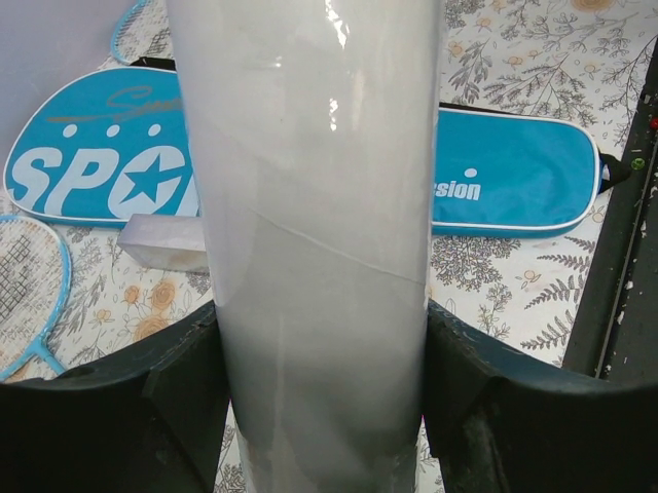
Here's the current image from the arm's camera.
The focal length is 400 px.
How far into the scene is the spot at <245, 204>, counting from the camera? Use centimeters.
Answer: 8.1 cm
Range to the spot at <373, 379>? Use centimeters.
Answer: 9.7 cm
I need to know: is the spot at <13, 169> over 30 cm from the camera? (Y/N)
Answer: Y
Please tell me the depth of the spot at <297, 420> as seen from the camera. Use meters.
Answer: 0.100 m
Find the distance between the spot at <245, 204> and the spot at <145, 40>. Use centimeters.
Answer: 66.8 cm
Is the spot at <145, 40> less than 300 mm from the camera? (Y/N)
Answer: N
